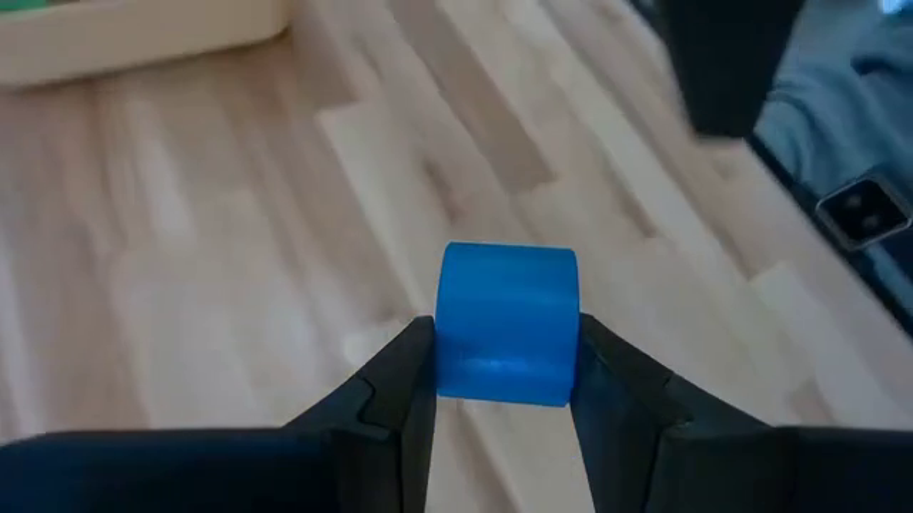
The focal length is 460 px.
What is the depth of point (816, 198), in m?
0.36
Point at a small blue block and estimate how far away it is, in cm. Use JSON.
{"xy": [508, 289], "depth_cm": 9.6}
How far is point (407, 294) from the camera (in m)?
0.25
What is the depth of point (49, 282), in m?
0.21
